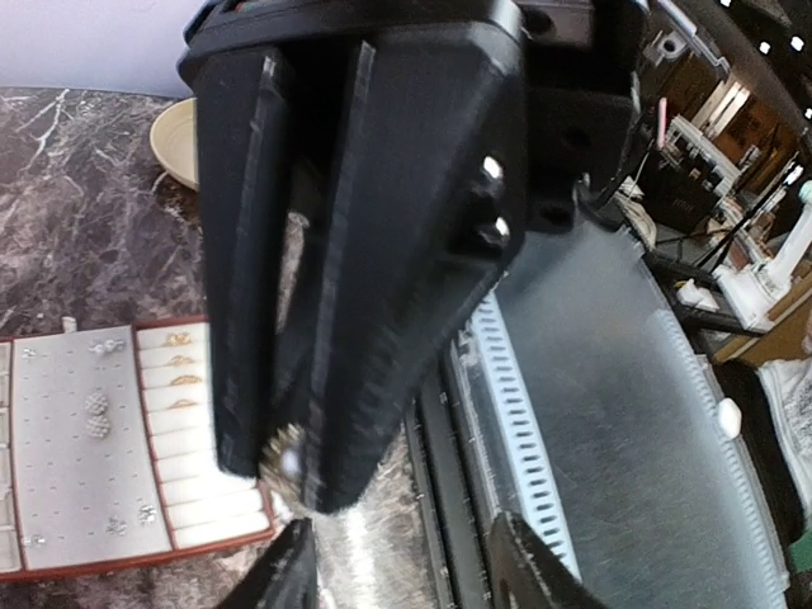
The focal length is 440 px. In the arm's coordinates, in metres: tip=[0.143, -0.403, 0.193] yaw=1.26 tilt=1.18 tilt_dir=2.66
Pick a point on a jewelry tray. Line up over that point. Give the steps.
Jewelry tray: pixel (114, 485)
Where the gripper would land: (291, 585)
Gap right in the image ≈ -0.110 m
Gap up in the image ≈ 0.034 m
Image right, in the arm's axes = (cos(yaw), sin(yaw)) = (cos(1.26), sin(1.26)) = (0.306, 0.952)
Image up, in the arm's axes = (-sin(yaw), cos(yaw)) = (-0.952, 0.306)
Move = gap right * image right + gap up * image up = -0.110 * (0.306, 0.952) + 0.034 * (-0.952, 0.306) = (-0.066, -0.094) m
Target = tip + move = (0.143, -0.403) + (-0.066, -0.094) = (0.077, -0.497) m
Distance to move = sqrt((-0.066)^2 + (-0.094)^2) = 0.115 m
Already lined up (within 0.02 m)? 0.115 >= 0.02, so no
